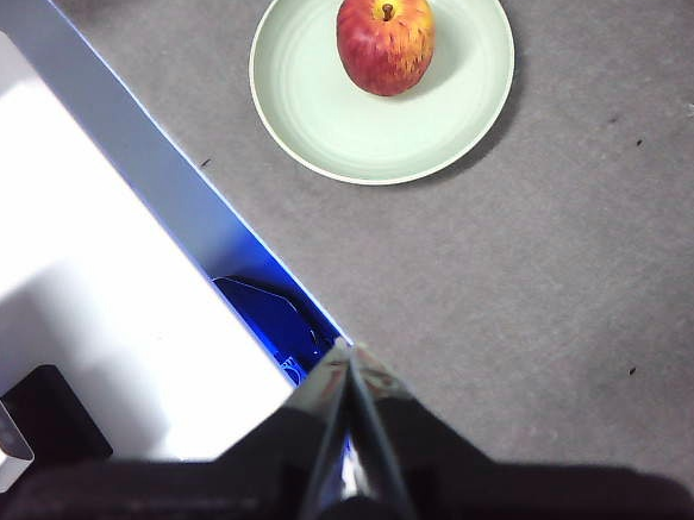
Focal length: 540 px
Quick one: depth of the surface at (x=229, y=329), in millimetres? 397 millimetres.
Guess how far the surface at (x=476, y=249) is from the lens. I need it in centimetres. 39.5 centimetres.
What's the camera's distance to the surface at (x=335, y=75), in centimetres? 43.3 centimetres.
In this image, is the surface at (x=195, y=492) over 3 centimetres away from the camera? Yes.
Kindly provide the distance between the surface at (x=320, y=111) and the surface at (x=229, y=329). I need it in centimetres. 18.5 centimetres.
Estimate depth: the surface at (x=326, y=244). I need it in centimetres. 40.8 centimetres.
